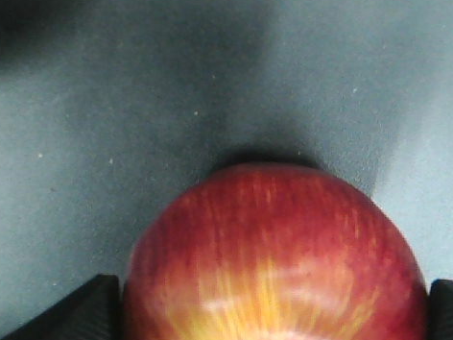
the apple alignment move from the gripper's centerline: left by 0.1 centimetres, then up by 1.7 centimetres
